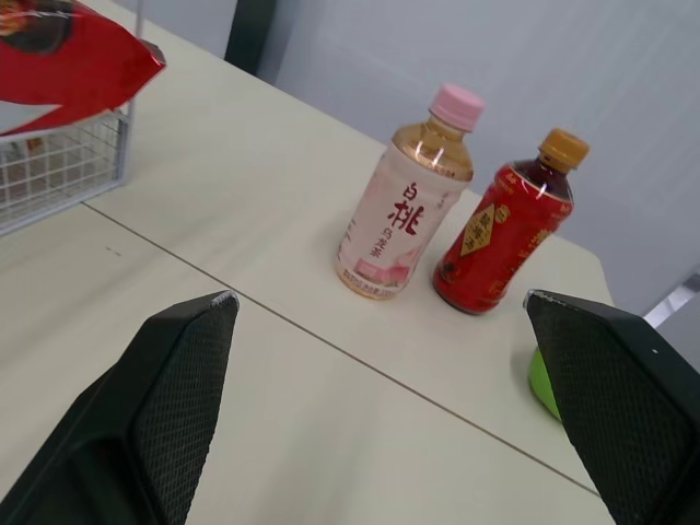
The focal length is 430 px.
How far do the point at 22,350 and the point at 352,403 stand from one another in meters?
0.165

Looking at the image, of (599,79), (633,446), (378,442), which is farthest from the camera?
(599,79)

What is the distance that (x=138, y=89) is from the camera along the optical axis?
251 millimetres

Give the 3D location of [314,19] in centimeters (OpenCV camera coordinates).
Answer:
(-6.6, -42.1, 73.4)

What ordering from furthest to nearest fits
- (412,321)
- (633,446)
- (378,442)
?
(412,321)
(378,442)
(633,446)

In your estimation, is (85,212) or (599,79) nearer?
(85,212)

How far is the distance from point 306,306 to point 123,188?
0.535 feet

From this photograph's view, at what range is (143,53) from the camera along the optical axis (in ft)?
0.781

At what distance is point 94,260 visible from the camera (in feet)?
0.829

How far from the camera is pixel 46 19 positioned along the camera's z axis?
0.196 metres

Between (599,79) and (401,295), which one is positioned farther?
(599,79)

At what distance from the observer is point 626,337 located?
7.0 cm

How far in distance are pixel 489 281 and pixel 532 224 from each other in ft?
0.186

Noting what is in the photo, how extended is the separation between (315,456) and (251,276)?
0.134 meters

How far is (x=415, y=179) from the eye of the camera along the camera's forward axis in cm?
27.8

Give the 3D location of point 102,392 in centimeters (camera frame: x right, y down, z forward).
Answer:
(-3.6, 1.8, 6.0)

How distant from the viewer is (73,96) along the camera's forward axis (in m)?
0.223

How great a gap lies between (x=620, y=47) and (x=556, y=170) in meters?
0.458

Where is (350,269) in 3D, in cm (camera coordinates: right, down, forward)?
(-0.1, 0.5, 31.9)

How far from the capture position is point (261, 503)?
183mm

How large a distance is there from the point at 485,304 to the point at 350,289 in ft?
0.379

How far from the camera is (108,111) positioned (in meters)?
0.249

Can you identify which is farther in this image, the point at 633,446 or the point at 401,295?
the point at 401,295
